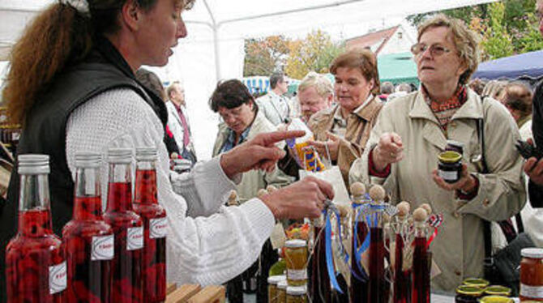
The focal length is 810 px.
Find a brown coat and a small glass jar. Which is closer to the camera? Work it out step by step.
Brown coat: pixel (352, 132), depth ≈ 304.5 cm
Small glass jar: pixel (296, 262), depth ≈ 192.6 cm
Depths: 192.6 < 304.5
Closer to the camera: small glass jar
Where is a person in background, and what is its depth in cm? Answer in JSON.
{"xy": [429, 136], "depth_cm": 259.7}
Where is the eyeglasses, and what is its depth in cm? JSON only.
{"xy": [432, 49], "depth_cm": 266.1}
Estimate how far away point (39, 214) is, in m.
1.444
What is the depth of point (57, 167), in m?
1.739
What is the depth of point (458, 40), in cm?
264.5
